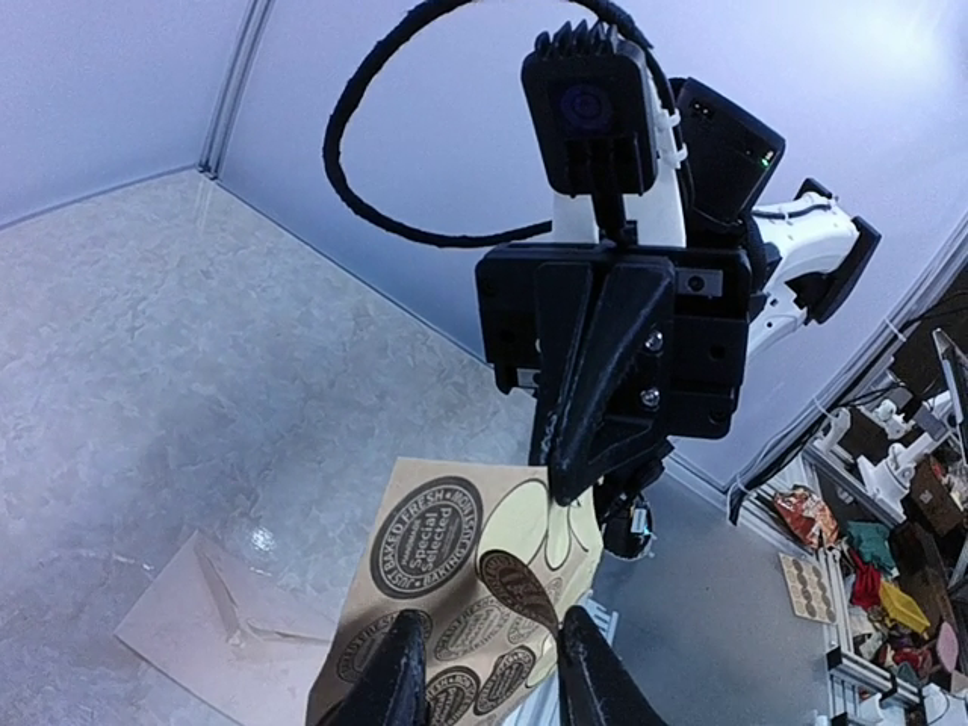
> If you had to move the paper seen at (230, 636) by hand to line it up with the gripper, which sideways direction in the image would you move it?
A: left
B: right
B
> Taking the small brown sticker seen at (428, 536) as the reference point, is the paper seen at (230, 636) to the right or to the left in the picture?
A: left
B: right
A
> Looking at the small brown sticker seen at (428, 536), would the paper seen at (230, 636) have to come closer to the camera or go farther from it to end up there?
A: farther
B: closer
B
